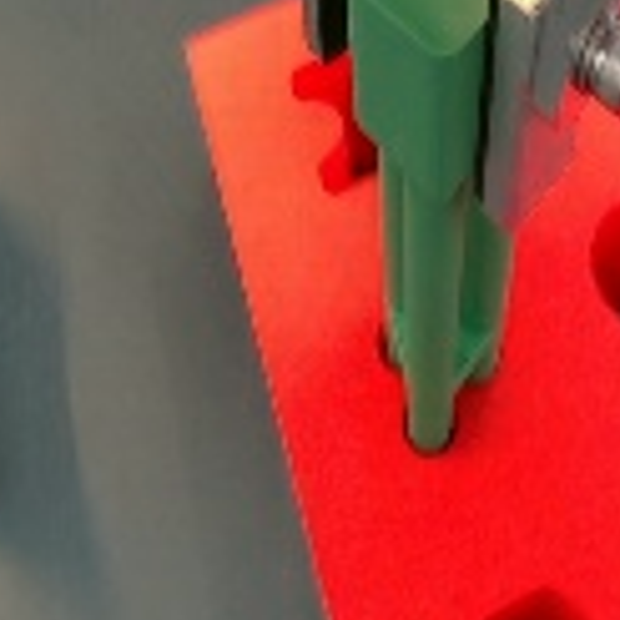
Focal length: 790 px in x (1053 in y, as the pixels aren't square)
Using depth, how far is the point at 541,330 from the point at 612,587? Roughly is fine. Reply in plain English. Answer: In the real scene, the point at 541,330 and the point at 612,587 are separated by 0.05 metres, point to point.
Using depth, how far is the point at 587,567 from the point at 466,617? Roughly is fine. Reply in plain English. Answer: In the real scene, the point at 587,567 and the point at 466,617 are separated by 0.03 metres, point to point.
Using depth, how far is the point at 325,108 from the point at 365,7? Roughly is fine. Reply in plain English. Answer: In the real scene, the point at 325,108 and the point at 365,7 are separated by 0.13 metres, point to point.
Is the point at 541,330 less than 0.3 metres away from where the picture was taken? (Y/N) Answer: Y
How far from the camera would you say the point at 325,108 is? Roughly is fine. Reply in plain English. Answer: Relative to the camera, the point at 325,108 sits at a depth of 0.25 metres.
What's the depth of the point at 612,587 in this frame? Roughly is fine. Reply in plain English. Answer: The point at 612,587 is at a depth of 0.19 metres.
Okay, the point at 365,7 versus the point at 587,567: which one's closer to the camera? Reply in plain English. Answer: Between the point at 365,7 and the point at 587,567, the one closer to the camera is the point at 365,7.
